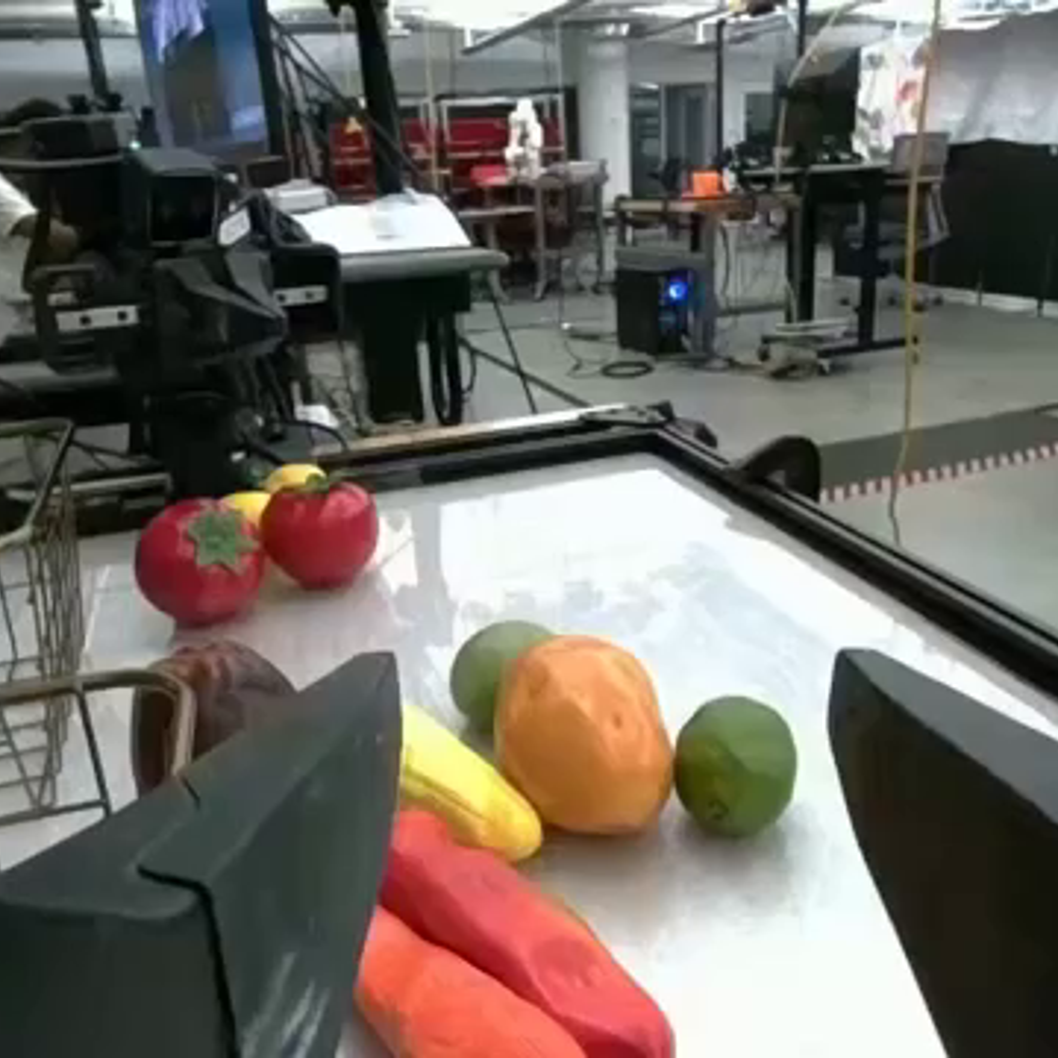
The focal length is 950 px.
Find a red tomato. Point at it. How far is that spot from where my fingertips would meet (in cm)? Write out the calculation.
Where the fingertips would meet: at (621, 697), depth: about 10.9 cm
Red tomato: at (201, 553), depth: about 51.4 cm
Ahead = object depth - fingertip depth = 51.4 - 10.9 = 40.5 cm
Right of the fingertips: about -18.8 cm
Down from the fingertips: about -0.9 cm
Distance = sqrt(ahead^2 + right^2 + down^2) = sqrt(40.5^2 + (-18.8)^2 + (-0.9)^2) = 44.7 cm
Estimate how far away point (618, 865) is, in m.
0.345
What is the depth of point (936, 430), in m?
4.109
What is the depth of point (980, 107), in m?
5.453
